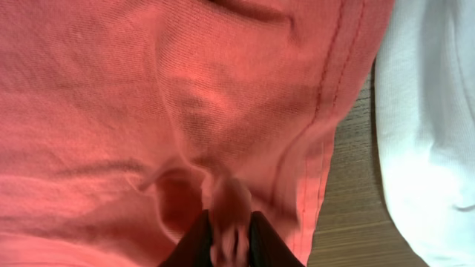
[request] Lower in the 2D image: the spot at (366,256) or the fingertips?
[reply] the spot at (366,256)
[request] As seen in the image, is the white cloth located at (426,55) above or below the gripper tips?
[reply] above
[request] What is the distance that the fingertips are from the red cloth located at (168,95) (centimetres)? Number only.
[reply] 5.9
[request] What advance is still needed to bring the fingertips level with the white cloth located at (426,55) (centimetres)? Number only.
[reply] 2.6
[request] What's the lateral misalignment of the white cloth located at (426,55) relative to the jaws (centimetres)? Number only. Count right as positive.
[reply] +7.5
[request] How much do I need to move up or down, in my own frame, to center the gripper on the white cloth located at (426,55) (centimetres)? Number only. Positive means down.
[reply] -6.0
